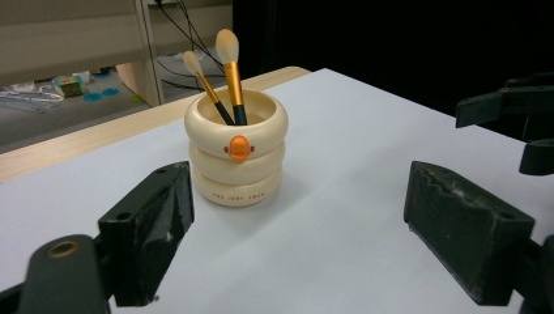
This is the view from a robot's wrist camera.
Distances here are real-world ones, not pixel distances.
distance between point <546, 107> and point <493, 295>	0.246 m
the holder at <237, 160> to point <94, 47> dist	1.478 m
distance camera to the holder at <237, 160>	0.256 m
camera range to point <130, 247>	0.065 m
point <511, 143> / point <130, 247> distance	0.574 m
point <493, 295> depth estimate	0.068 m
